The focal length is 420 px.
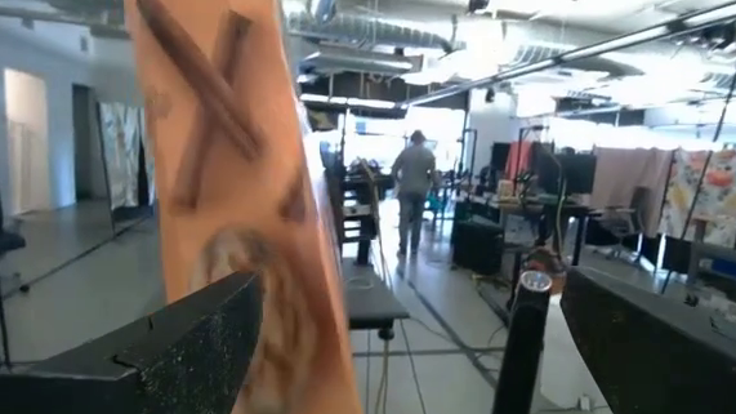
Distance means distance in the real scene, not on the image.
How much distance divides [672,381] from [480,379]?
3.005m

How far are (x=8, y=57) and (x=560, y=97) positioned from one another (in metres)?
6.309

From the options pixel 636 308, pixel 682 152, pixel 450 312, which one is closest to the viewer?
pixel 636 308

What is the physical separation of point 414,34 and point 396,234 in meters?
2.570

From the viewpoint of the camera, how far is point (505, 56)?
15.778 feet

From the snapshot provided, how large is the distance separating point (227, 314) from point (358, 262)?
162.4 centimetres

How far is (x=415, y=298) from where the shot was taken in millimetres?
4142

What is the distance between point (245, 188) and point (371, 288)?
1.323 metres

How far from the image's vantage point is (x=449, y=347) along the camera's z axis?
320.0cm

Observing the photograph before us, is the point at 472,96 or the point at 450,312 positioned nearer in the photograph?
the point at 450,312

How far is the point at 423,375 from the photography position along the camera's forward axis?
276.0 centimetres

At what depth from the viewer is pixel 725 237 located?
14.309 ft

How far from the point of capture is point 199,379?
74mm

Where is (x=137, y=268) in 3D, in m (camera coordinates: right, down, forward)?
(-2.332, 0.626, 4.232)

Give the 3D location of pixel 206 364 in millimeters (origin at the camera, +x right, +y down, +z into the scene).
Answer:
(-29, 29, 76)

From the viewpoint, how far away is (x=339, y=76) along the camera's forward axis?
589.6 cm

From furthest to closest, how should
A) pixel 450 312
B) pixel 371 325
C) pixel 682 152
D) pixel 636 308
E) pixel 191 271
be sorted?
pixel 682 152
pixel 450 312
pixel 371 325
pixel 191 271
pixel 636 308

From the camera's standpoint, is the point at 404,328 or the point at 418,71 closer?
the point at 404,328

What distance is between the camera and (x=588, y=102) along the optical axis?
5.387 m

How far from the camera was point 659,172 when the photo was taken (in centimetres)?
542.8

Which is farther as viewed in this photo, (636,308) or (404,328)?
(404,328)

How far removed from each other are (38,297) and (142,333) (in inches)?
168.26

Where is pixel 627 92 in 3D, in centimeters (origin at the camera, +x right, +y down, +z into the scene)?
(337.7, -149.5, 526.7)
